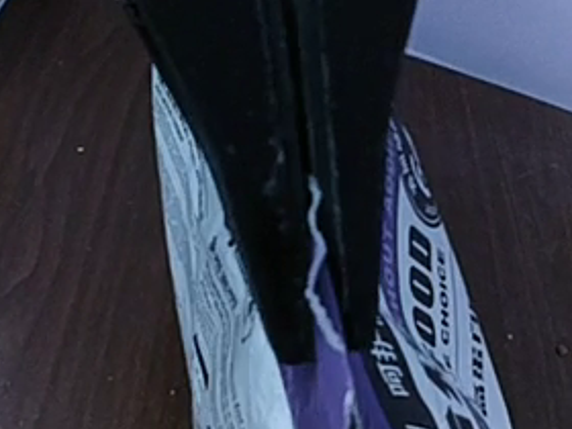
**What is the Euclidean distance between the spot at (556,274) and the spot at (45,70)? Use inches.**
I'd say 16.2 in.

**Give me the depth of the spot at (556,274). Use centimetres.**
Around 50.7 cm.

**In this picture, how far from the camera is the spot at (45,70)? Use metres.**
It's 0.475 m away.

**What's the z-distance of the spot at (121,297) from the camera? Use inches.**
It's roughly 15.4 in from the lens.

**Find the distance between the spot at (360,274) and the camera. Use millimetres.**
I'd say 90 mm.

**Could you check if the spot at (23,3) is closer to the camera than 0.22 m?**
No

